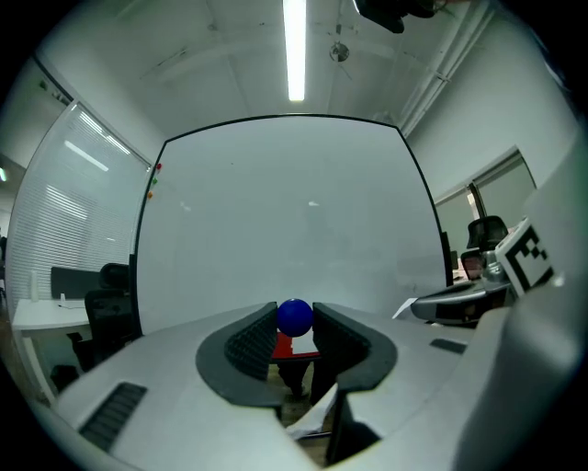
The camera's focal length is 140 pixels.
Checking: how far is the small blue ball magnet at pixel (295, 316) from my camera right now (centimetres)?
10.1

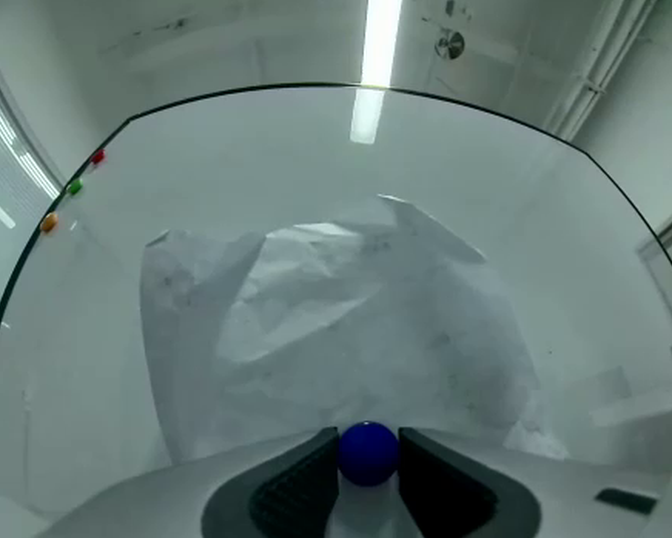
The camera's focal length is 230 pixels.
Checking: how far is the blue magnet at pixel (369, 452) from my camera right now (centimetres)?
8.6

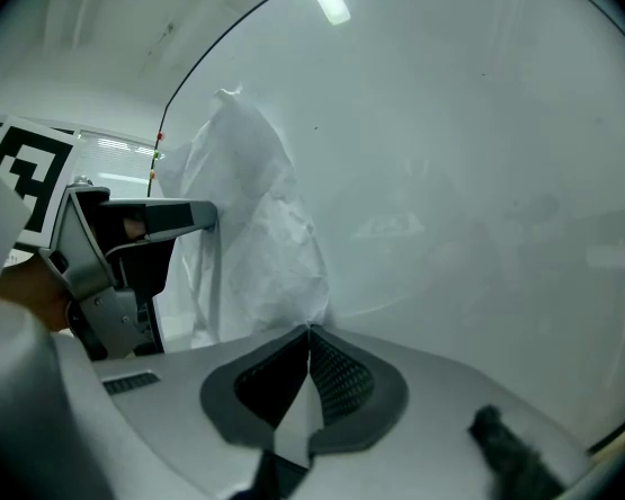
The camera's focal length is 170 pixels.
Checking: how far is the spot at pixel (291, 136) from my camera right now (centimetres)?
11.4

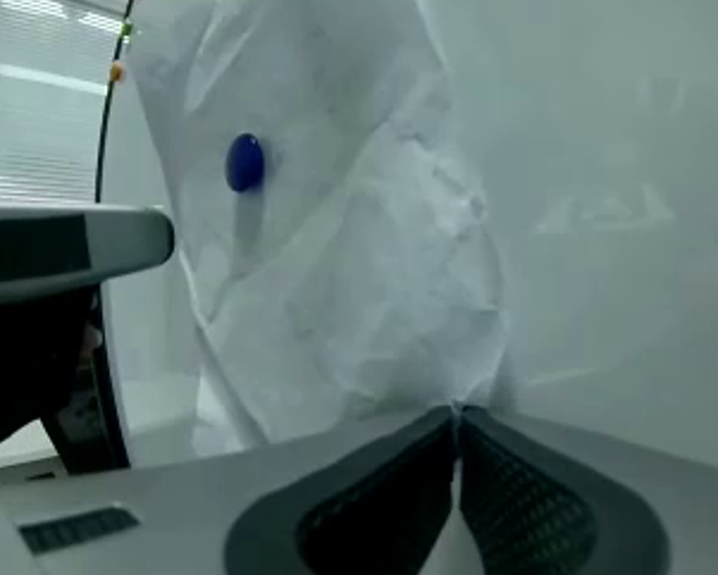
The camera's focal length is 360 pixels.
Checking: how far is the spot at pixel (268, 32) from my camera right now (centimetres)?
16.3

